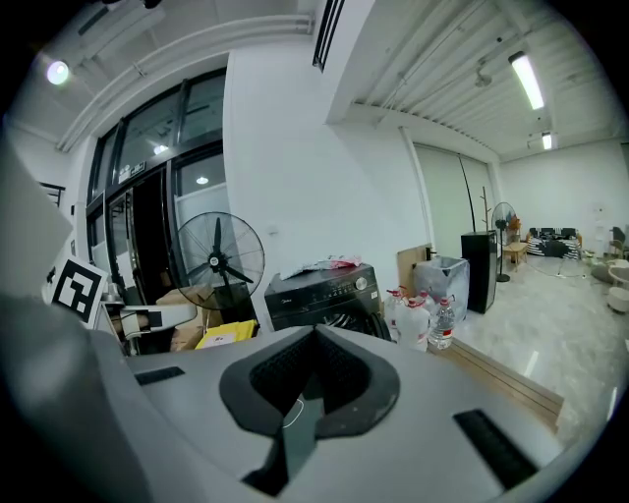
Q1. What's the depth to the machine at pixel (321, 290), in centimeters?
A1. About 68.5 centimeters.

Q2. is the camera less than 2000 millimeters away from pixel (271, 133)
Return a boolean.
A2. True

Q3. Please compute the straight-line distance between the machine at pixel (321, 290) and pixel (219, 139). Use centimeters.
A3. About 209.4 centimeters apart.

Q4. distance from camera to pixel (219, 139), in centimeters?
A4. Roughly 135.5 centimeters.

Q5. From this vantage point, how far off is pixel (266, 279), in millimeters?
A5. Maybe 1364 millimeters.

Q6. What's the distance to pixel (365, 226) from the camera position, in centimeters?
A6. That's 147.7 centimeters.

